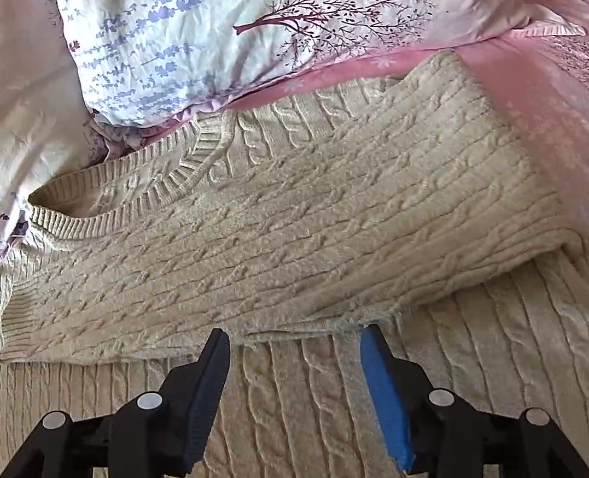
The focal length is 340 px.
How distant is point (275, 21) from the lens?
0.197 m

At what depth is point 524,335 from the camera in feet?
0.359

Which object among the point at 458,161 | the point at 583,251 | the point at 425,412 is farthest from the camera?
the point at 458,161

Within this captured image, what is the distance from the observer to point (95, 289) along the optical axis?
204mm

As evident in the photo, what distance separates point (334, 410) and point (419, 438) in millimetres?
63

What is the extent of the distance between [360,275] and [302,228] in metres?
0.042

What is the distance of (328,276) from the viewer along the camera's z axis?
0.497 ft

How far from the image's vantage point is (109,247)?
0.726ft

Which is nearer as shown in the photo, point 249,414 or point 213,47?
point 249,414

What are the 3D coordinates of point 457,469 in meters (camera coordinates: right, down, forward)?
(0.032, 0.045, 0.049)

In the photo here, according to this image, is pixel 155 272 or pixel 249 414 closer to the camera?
pixel 249 414

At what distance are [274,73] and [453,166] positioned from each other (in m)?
0.160

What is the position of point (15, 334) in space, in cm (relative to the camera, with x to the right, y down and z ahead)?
(-24.9, 8.2, 21.4)

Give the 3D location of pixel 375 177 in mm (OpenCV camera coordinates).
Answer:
(42, -32, 169)

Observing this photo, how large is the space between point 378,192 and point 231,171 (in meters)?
0.100

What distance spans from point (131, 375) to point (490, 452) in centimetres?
17.2

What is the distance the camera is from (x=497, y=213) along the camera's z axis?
0.123 metres

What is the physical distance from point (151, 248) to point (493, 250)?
19.2cm

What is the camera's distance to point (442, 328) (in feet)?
0.408

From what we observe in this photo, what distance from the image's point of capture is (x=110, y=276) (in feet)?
0.671

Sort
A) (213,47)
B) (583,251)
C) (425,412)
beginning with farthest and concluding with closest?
(213,47)
(583,251)
(425,412)

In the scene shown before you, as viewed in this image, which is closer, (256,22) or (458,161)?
(458,161)

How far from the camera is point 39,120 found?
22.3 centimetres
